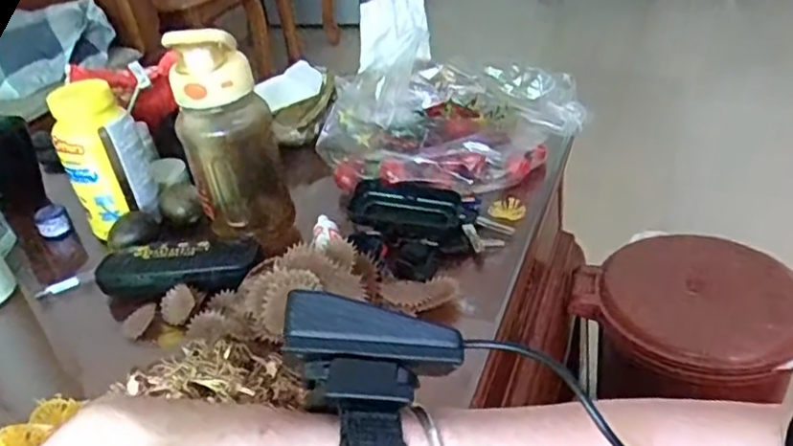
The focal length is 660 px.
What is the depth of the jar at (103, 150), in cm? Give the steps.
Edges: (72, 82), (130, 211)
Actual size ≈ 14.9 cm
Size in pixels = sqrt((130 - 72)^2 + (211 - 82)^2) = 141 px
Distance from the camera = focal length * actual size / size in pixels = 660 * 14.9 / 141 = 69.7 cm
